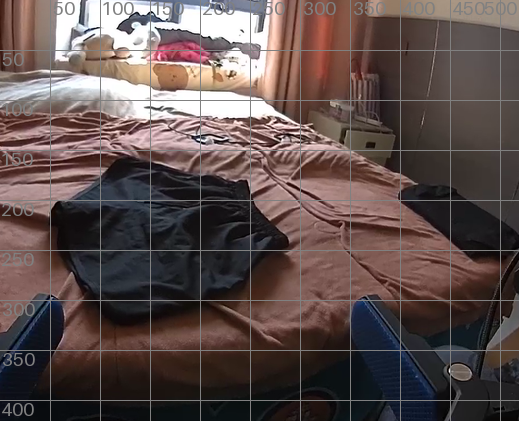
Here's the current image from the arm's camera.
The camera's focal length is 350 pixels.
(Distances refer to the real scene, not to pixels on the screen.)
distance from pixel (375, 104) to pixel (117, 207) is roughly 188.8 cm
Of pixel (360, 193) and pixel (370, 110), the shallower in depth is pixel (360, 193).
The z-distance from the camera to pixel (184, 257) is 44.5 cm.
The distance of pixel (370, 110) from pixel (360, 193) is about 134.6 cm.
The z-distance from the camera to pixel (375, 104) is 203.0 cm.
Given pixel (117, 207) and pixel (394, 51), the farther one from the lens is pixel (394, 51).
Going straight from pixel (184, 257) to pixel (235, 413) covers 22.2 cm.
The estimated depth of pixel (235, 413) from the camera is 39.9 cm.
